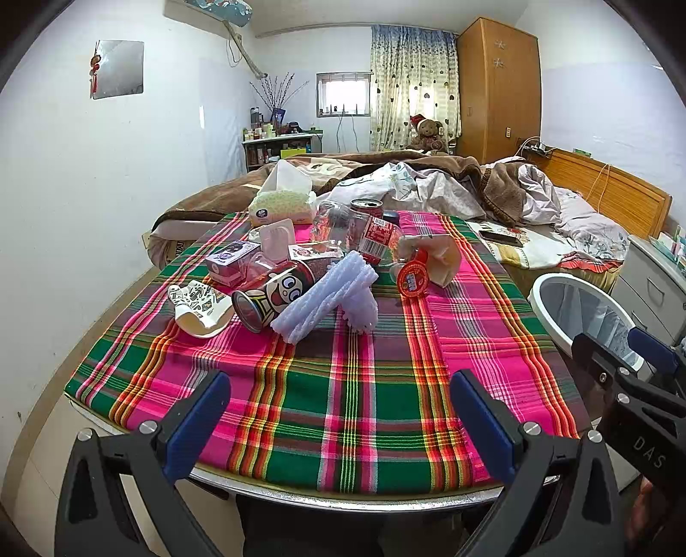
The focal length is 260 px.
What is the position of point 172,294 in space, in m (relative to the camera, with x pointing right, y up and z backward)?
(-0.192, 0.000, -0.260)

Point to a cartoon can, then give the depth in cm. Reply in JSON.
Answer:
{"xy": [274, 296], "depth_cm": 26.1}

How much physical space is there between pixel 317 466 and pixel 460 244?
0.431 metres

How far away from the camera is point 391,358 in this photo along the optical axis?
0.241 m

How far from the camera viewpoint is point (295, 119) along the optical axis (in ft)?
7.796

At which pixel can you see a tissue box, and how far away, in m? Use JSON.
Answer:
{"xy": [281, 202], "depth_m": 0.505}

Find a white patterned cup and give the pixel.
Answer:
(199, 306)

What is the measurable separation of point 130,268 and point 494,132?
2.696 metres

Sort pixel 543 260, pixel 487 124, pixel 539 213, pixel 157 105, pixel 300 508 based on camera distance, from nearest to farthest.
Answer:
pixel 300 508, pixel 543 260, pixel 539 213, pixel 157 105, pixel 487 124

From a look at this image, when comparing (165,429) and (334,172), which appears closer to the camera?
(165,429)

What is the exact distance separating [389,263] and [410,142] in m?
2.629

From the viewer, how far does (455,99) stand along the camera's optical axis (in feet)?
6.327

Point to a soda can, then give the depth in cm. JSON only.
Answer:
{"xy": [366, 208], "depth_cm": 35.5}

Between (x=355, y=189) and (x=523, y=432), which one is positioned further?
(x=355, y=189)

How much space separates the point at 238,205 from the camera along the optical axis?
72.8 cm

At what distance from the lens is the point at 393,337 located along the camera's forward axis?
0.264 m

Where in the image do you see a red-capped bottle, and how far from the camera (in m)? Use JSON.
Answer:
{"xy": [411, 279], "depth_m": 0.311}

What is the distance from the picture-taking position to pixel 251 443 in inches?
6.53

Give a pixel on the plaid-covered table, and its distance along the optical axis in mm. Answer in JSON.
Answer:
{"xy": [343, 386], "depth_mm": 213}

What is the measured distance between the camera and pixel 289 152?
228.5cm

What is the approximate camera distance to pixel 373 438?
172 mm

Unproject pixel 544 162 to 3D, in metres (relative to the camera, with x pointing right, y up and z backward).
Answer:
(1.528, 0.991, -1.326)

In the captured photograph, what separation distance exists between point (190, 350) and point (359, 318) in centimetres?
17.7
